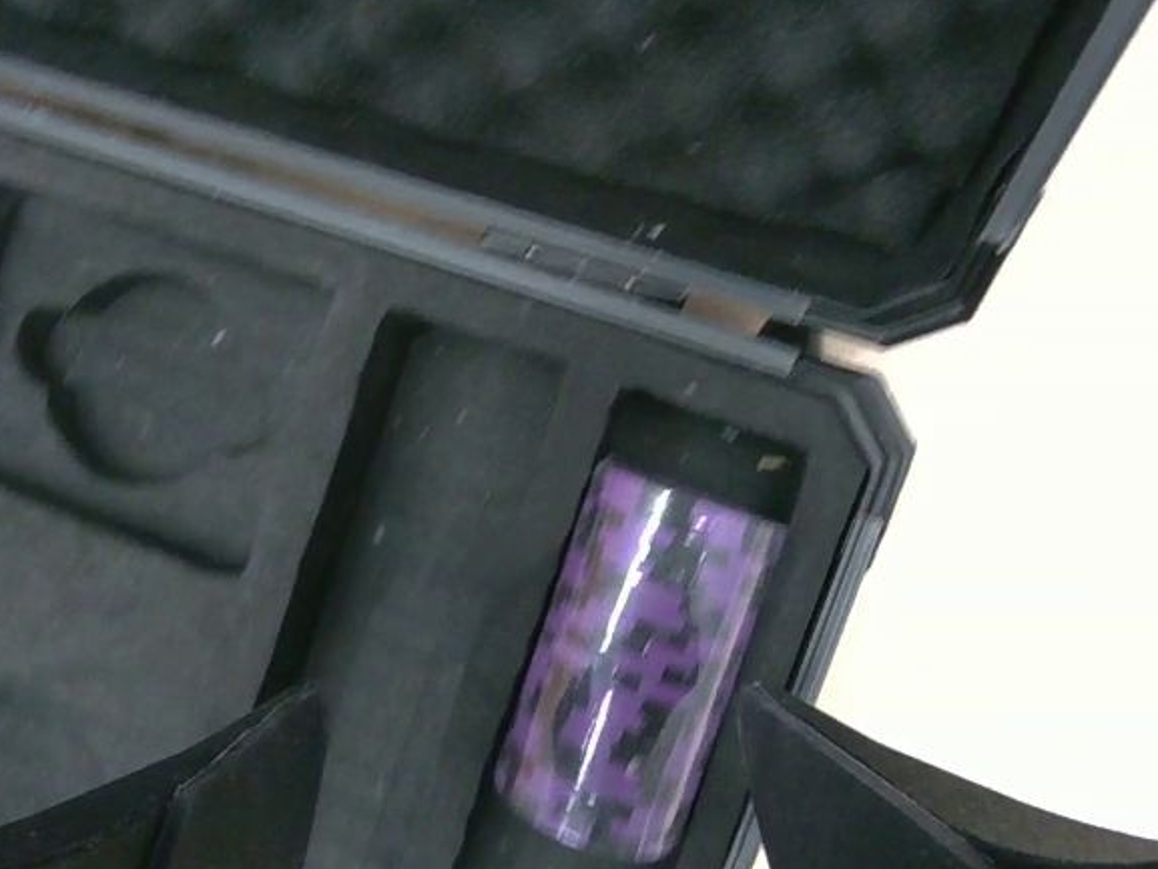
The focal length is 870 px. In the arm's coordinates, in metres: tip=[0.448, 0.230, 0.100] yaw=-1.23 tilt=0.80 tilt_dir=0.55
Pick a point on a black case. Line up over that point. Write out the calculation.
Black case: pixel (504, 296)
Where the gripper would land: (555, 676)
Offset right in the picture ~ -0.012 m
Offset up in the picture ~ 0.075 m
Picture right, in the arm's axes = (cos(yaw), sin(yaw)) = (cos(-1.23), sin(-1.23)) = (0.334, -0.942)
Picture up, in the arm's axes = (-sin(yaw), cos(yaw)) = (0.942, 0.334)
Move = offset right * picture right + offset up * picture up = -0.012 * (0.334, -0.942) + 0.075 * (0.942, 0.334) = (0.067, 0.036) m
Goal = tip + move = (0.448, 0.230) + (0.067, 0.036) = (0.515, 0.266) m
Distance to move = sqrt(0.067**2 + 0.036**2) = 0.076 m
Lined up already (within 0.02 m)? 0.076 >= 0.02, so no
